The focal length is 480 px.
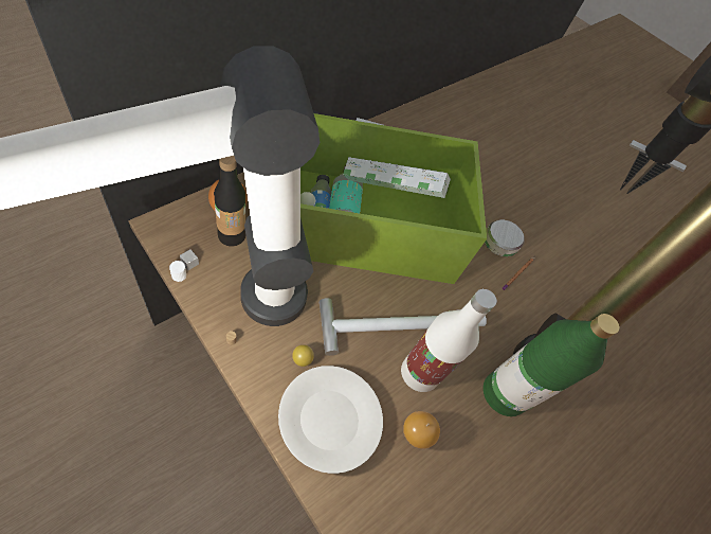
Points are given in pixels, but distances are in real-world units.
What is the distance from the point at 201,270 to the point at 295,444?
39.4cm

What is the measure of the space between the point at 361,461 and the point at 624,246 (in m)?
0.838

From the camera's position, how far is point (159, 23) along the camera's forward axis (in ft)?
2.846

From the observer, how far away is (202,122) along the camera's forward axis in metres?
0.515

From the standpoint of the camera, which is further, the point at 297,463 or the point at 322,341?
the point at 322,341

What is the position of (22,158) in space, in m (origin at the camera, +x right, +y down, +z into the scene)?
(-0.363, -0.119, 0.492)

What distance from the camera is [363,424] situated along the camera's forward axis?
85.2 centimetres

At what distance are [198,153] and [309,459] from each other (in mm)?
529

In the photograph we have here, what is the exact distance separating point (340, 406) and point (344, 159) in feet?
1.826

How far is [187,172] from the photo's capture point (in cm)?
120.9

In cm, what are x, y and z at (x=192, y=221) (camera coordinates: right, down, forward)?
(-35.7, -9.8, 101.7)

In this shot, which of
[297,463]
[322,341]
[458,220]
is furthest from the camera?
[458,220]

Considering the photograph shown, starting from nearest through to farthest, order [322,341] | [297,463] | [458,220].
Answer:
[297,463], [322,341], [458,220]

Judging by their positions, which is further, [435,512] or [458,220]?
[458,220]

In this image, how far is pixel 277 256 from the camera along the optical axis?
0.743 metres

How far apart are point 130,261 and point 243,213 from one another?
0.581m

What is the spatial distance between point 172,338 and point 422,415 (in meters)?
1.143

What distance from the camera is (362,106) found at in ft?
4.901

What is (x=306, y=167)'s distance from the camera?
1141 millimetres

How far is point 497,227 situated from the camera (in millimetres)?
1122

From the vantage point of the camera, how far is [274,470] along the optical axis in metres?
1.517

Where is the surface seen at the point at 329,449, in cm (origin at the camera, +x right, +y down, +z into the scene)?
(-4.6, 31.3, 82.1)
